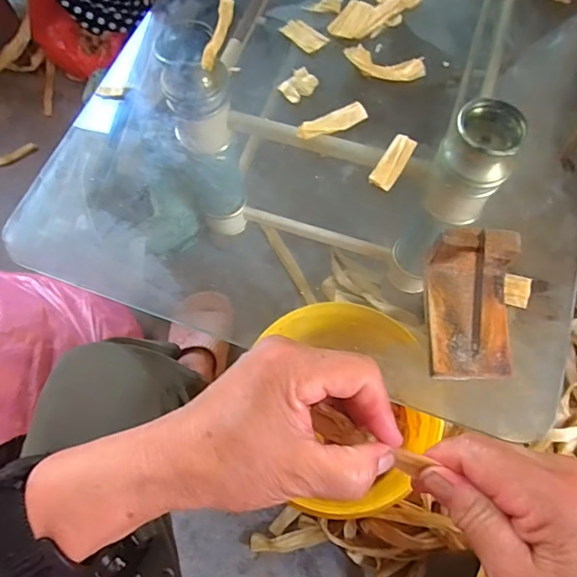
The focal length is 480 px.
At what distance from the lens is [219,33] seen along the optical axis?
0.513m

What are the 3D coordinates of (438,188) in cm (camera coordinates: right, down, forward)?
(17.5, -11.7, 56.0)

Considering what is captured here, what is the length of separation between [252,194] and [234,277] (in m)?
0.164

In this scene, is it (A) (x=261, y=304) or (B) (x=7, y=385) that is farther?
(A) (x=261, y=304)

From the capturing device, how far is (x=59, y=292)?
30.55 inches

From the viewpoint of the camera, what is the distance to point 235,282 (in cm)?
91.0

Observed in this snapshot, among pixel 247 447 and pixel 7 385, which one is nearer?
pixel 247 447

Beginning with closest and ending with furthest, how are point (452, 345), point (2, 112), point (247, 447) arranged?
point (247, 447)
point (452, 345)
point (2, 112)

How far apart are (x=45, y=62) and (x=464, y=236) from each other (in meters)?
1.101

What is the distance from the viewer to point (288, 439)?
209 mm

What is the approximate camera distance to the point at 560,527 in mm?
192

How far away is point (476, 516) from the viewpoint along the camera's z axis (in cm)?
21.5

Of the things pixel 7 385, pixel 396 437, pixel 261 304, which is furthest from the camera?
pixel 261 304

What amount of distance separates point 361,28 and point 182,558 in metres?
0.791

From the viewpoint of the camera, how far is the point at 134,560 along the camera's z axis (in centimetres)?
24.6

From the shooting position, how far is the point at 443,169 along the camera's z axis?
0.535m

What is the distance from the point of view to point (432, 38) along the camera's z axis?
52.2 centimetres

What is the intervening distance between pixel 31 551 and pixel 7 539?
0.040 ft

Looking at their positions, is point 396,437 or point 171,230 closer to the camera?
point 396,437

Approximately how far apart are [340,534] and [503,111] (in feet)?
1.958

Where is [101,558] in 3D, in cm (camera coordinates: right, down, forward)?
(-9.3, 13.5, 23.8)

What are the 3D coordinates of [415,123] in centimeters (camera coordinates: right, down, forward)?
(13.0, -16.9, 49.1)
